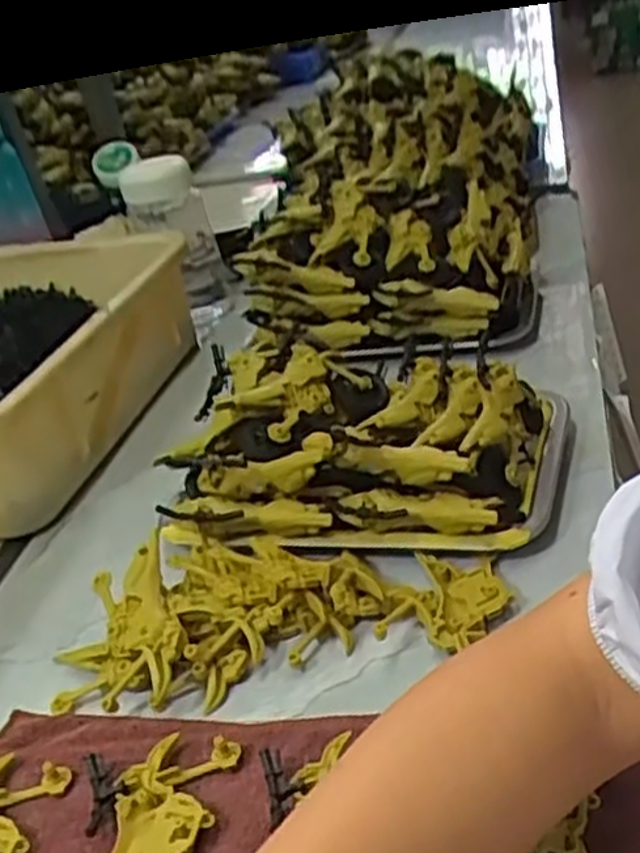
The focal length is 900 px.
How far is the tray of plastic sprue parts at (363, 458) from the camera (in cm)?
58.4
